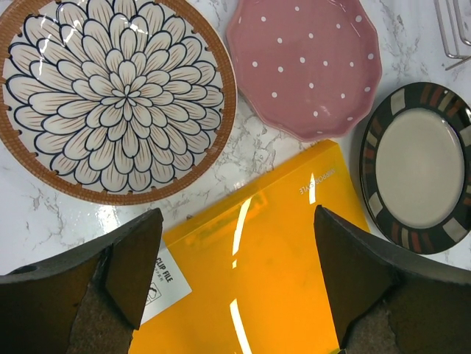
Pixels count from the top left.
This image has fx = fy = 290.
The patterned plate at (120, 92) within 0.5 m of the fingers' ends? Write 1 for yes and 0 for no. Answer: 1
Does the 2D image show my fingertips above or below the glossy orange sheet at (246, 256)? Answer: above
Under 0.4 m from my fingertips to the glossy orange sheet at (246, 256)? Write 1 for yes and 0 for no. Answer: 1
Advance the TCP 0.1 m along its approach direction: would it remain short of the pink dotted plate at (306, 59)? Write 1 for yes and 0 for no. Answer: 1
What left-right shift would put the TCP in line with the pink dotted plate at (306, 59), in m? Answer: 0.081 m to the right
